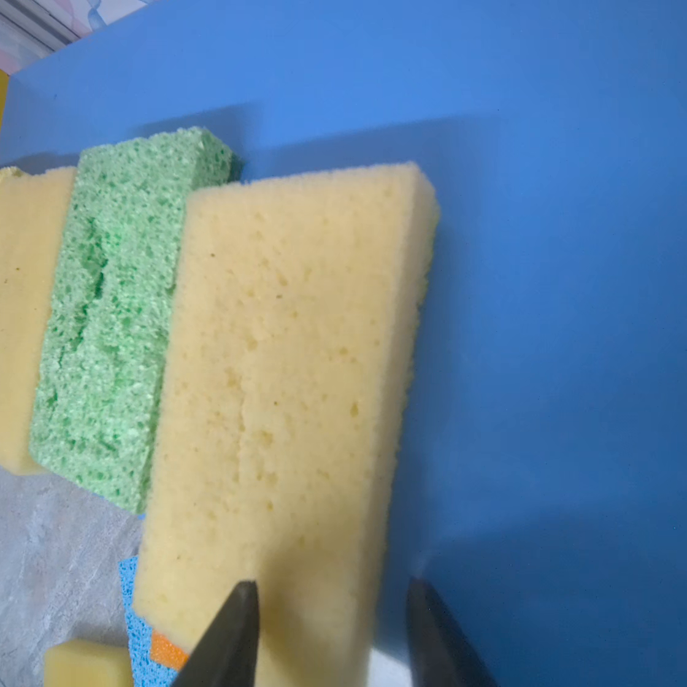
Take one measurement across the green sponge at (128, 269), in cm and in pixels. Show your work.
Real span ≈ 11.5 cm
Opposite edges: (72, 480), (165, 133)
Span in pixels = √((165 − 72)² + (480 − 133)²) = 359 px
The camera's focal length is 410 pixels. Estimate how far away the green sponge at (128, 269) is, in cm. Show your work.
Depth = focal length × real span ÷ span in pixels = 410 × 11.5 ÷ 359 = 13.1 cm
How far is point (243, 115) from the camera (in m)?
0.144
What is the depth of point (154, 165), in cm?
13.7
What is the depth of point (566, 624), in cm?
8.3
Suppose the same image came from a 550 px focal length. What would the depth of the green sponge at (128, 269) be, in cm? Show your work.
Depth = focal length × real span ÷ span in pixels = 550 × 11.5 ÷ 359 = 17.6 cm
